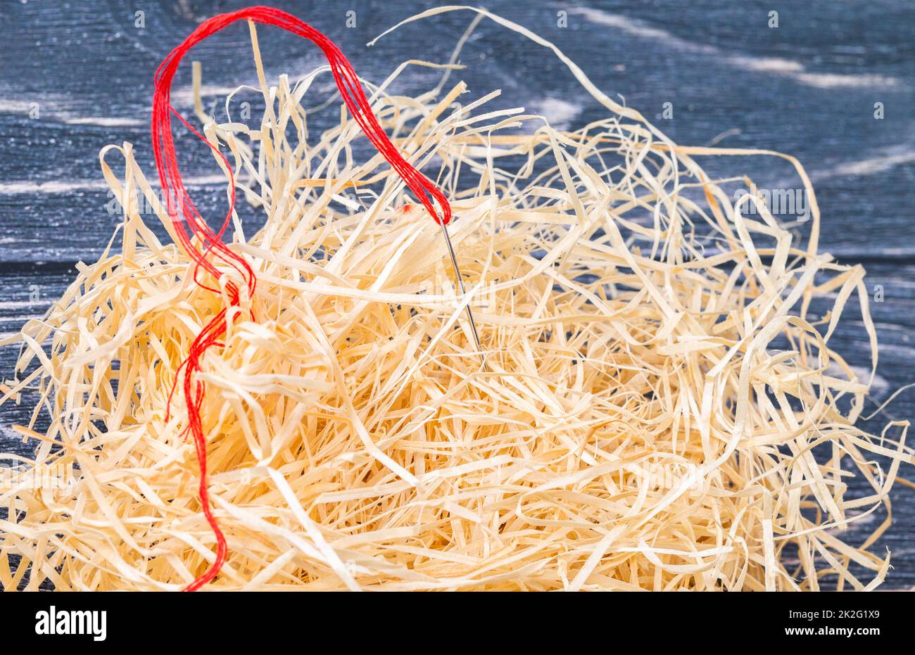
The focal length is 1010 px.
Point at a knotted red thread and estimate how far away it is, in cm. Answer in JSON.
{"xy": [216, 244], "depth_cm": 27.3}
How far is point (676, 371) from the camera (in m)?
0.305
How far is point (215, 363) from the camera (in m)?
0.262
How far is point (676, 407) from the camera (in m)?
0.300
